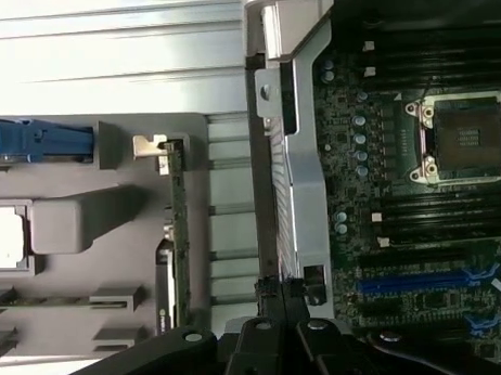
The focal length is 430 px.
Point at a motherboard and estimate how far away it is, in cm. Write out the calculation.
Position in the image: (461, 141)
Edge pixels: (459, 29), (459, 344)
Apparent size = 344 - 29 = 315 px
Actual size ≈ 26.3 cm
Distance = focal length * actual size / apparent size = 430 * 26.3 / 315 = 35.9 cm
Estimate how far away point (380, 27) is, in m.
0.34
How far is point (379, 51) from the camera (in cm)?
34.5
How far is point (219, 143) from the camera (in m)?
0.37
